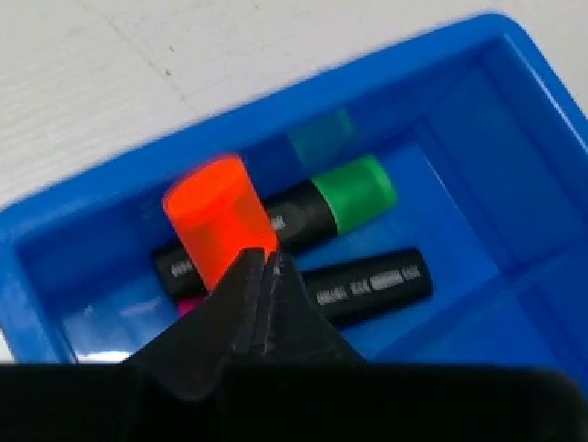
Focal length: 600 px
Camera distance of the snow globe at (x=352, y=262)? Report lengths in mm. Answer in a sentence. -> The camera can't see the snow globe from here.
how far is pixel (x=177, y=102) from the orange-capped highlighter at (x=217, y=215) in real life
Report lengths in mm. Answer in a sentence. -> It's about 122 mm.
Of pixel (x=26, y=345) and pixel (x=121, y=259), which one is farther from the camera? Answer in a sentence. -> I'd go with pixel (x=121, y=259).
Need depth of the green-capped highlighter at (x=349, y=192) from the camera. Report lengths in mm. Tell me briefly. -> Somewhere near 252 mm.
